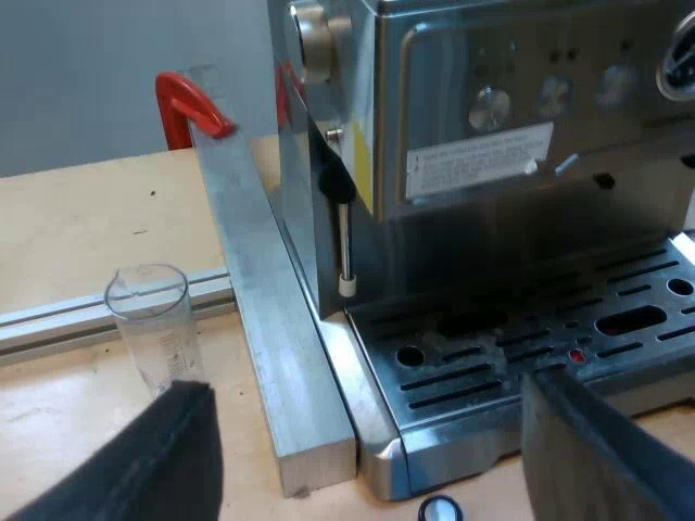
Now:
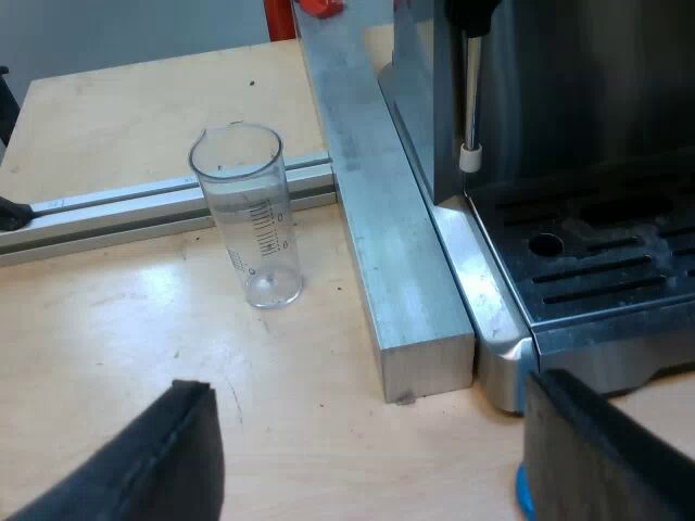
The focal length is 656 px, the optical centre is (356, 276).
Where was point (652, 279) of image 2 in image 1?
[491, 383]
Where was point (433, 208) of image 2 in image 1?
[320, 324]
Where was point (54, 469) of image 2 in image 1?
out of view
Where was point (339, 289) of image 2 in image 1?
[241, 394]
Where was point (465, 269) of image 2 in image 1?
[347, 379]
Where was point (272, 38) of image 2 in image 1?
[169, 147]
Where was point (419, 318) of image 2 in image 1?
[310, 427]
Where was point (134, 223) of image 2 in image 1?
[45, 339]
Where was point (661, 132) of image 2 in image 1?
[497, 257]
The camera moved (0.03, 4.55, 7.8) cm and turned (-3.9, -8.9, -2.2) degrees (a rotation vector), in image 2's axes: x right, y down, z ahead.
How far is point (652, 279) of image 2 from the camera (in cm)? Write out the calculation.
Same point in image 1: (491, 383)
Lens distortion: small
With the camera's turn undone = (491, 383) rotated by (3.9, 8.9, 2.2) degrees = (596, 349)
Disparity in y = 349 − 279 = 70 px
Pixels from centre = 349 − 276 = 73 px
Depth = (focal length × move down − pixels from centre × move ahead) ÷ disparity = (656 × 4.55 − 73 × 7.8) ÷ 70 = (2984.8 − 569.4) ÷ 70 = 2415.4 ÷ 70 = 34.5 cm
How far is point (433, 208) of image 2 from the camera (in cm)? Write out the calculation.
Same point in image 1: (320, 324)
Lens distortion: small
With the camera's turn undone = (320, 324) rotated by (3.9, 8.9, 2.2) degrees = (421, 280)
Disparity in y = 280 − 208 = 72 px
Pixels from centre = 280 − 276 = 4 px
Depth = (focal length × move down − pixels from centre × move ahead) ÷ disparity = (656 × 4.55 − 4 × 7.8) ÷ 72 = (2984.8 − 31.2) ÷ 72 = 2953.6 ÷ 72 = 41.0 cm
